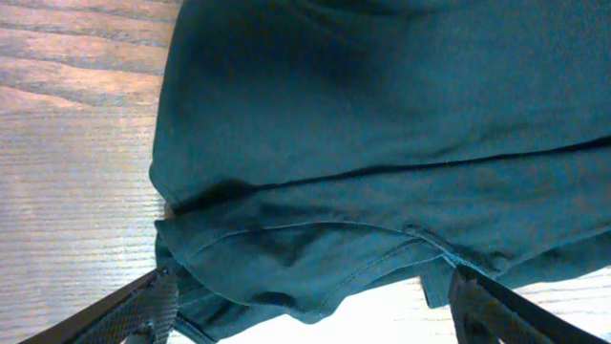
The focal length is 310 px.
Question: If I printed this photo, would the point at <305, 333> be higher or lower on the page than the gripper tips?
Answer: lower

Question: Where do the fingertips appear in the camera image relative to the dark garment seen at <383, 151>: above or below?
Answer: below

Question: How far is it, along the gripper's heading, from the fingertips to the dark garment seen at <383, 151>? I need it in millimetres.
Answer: 109

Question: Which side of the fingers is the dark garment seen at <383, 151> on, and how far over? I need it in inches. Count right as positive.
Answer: 1.9

